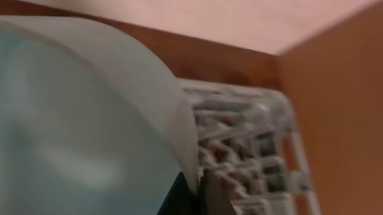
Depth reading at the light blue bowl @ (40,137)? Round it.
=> 14 cm.
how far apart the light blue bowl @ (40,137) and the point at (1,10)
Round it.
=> 29 cm.
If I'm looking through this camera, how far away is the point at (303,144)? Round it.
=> 62 cm.
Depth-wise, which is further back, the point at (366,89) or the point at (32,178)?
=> The point at (366,89).
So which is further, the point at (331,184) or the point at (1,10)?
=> The point at (331,184).
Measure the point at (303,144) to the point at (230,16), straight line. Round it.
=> 34 cm.
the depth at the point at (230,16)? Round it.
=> 49 cm.
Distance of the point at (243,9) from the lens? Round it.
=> 47 cm.
